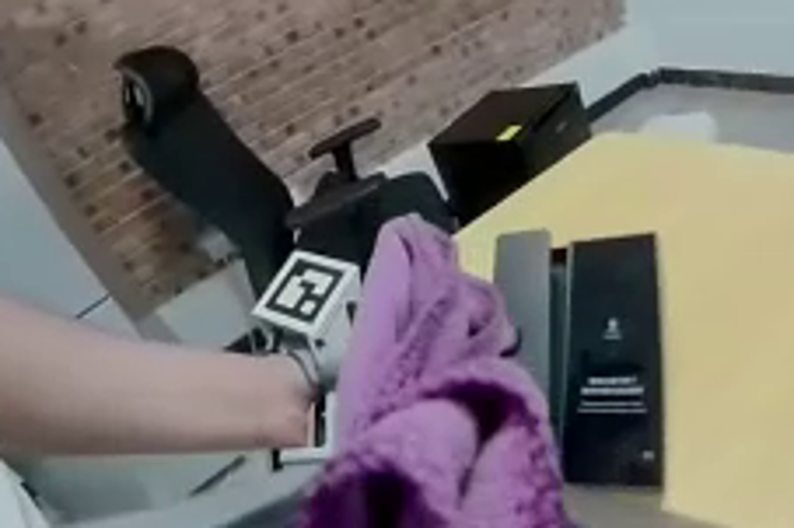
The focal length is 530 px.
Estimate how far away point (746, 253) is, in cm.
45.0
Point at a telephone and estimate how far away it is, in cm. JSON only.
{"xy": [610, 361], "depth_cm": 33.7}
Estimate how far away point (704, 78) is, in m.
2.23
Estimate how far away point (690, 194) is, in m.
0.57
